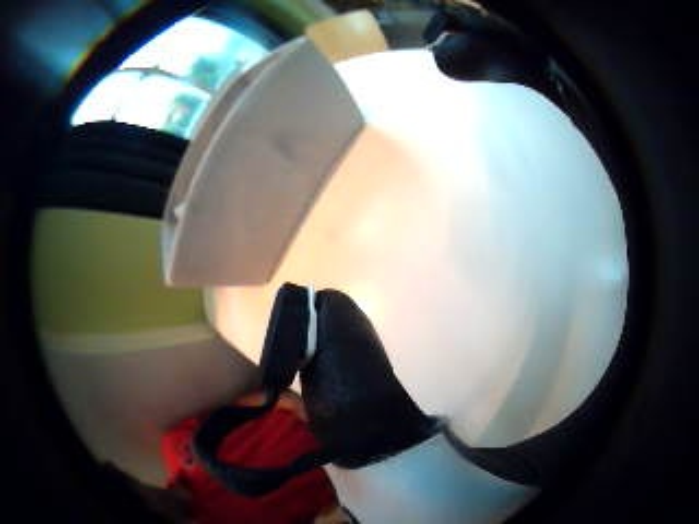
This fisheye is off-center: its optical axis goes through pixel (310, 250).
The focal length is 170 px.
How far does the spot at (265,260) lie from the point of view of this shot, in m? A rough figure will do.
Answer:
About 0.27 m
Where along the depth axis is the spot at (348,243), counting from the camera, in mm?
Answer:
About 236 mm
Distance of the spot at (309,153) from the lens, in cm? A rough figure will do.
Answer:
About 21 cm
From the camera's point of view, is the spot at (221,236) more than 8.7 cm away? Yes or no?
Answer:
Yes
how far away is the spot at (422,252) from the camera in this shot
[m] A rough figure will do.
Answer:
About 0.18 m
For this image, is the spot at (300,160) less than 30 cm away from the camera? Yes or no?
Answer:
Yes
